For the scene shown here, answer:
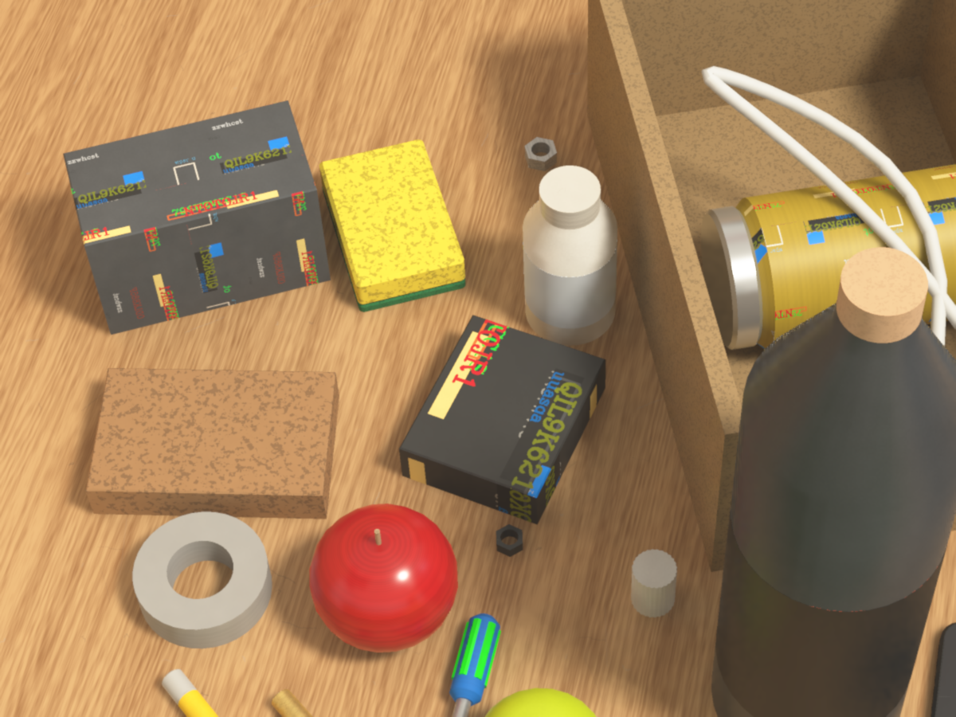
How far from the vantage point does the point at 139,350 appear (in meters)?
1.125

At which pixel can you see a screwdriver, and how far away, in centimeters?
(474,662), 99.4 centimeters

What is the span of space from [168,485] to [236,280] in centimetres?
13.0

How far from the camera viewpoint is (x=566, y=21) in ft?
4.109

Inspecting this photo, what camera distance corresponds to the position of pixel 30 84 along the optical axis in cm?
123.9

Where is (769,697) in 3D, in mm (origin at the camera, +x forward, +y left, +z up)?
(923, -125, -146)

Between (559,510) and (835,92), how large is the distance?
31.4 centimetres

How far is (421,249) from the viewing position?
1.126m

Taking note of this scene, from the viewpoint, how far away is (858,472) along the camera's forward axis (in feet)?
2.547

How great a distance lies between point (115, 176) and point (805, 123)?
0.382 meters

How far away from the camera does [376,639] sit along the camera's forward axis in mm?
980

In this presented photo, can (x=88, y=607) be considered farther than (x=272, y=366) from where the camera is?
No

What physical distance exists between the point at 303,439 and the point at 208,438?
0.048 m

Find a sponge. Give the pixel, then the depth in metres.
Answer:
[392,225], 1.136 metres

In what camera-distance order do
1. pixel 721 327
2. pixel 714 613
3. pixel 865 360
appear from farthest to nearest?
1. pixel 721 327
2. pixel 714 613
3. pixel 865 360

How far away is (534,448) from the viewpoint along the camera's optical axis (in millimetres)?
1049

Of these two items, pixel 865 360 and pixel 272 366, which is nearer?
pixel 865 360

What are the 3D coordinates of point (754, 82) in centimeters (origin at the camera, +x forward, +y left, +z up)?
(106.6, -13.7, 13.7)

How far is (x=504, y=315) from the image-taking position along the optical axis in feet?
3.706
